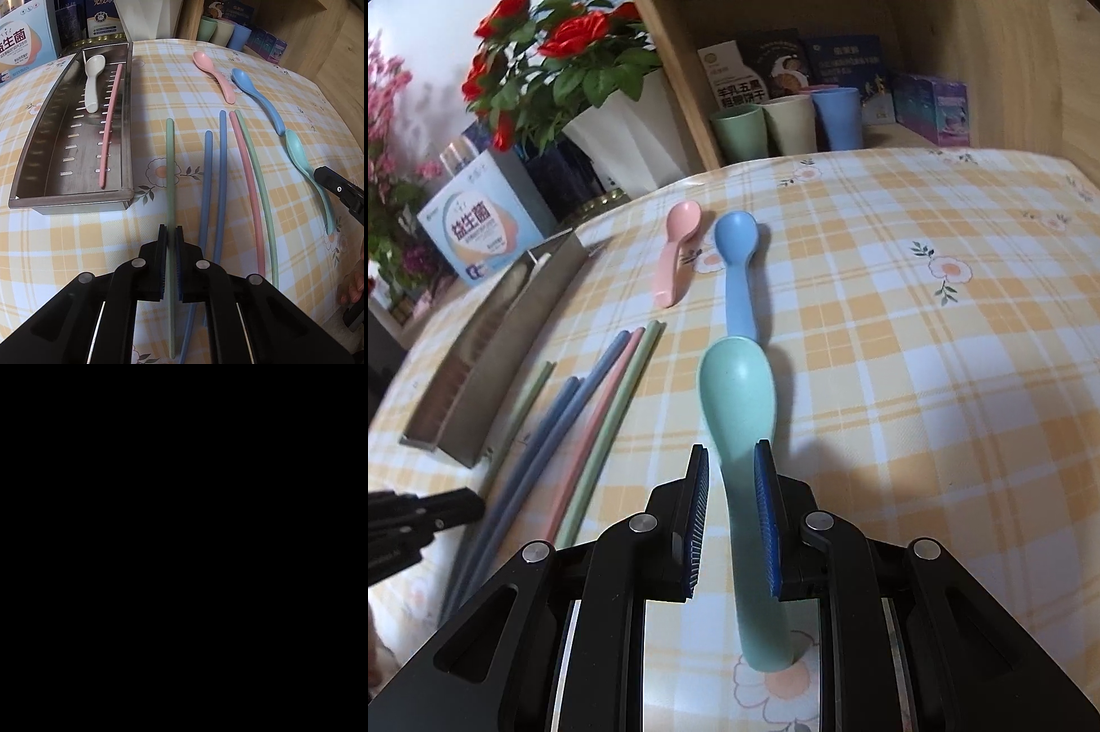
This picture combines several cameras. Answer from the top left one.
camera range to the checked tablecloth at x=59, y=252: 0.103 m.
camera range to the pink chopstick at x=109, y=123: 0.165 m.
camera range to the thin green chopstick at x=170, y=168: 0.155 m.
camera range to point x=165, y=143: 0.167 m.
